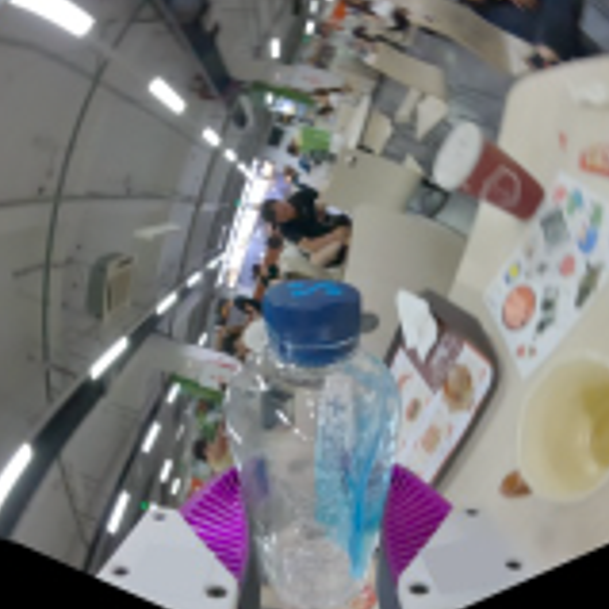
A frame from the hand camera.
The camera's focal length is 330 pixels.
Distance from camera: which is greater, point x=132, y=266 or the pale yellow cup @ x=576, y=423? Point x=132, y=266.
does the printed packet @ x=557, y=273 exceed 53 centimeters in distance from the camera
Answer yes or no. No.
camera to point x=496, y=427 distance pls 31 centimeters.
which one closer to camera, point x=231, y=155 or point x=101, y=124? Point x=101, y=124.
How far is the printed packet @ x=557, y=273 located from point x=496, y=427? 18 centimeters.
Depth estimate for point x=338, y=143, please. 217 centimeters.
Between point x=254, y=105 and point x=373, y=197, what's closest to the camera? Point x=373, y=197.
